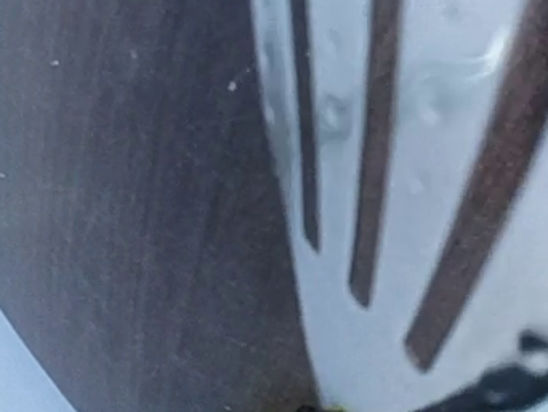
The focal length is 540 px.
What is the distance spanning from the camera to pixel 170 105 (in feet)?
0.584

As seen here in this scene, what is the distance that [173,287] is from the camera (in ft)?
0.684

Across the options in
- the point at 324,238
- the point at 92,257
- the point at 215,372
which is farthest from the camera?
the point at 92,257

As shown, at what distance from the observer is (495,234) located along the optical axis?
116 millimetres

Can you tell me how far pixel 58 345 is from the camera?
316 mm

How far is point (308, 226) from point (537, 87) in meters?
0.076

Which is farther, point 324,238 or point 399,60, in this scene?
point 324,238

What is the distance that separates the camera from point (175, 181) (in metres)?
0.187

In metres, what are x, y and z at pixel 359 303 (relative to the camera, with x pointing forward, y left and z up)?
(0.150, -0.024, -0.028)

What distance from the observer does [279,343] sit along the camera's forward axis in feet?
0.588

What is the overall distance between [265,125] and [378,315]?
6.2 cm

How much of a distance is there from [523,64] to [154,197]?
0.140m

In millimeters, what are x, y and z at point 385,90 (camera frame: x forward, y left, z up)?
(124, -26, 27)

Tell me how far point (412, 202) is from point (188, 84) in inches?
3.28

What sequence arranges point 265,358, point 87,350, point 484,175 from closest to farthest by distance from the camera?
point 484,175 < point 265,358 < point 87,350

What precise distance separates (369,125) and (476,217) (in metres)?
0.034

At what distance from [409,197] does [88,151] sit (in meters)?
0.147

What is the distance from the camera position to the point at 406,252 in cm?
13.4

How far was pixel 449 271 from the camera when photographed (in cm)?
12.7

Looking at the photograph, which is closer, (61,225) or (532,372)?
(532,372)

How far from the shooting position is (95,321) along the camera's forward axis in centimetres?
26.6

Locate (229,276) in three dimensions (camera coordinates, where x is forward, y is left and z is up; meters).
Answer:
(0.184, 0.015, -0.024)

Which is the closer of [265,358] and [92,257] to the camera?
[265,358]
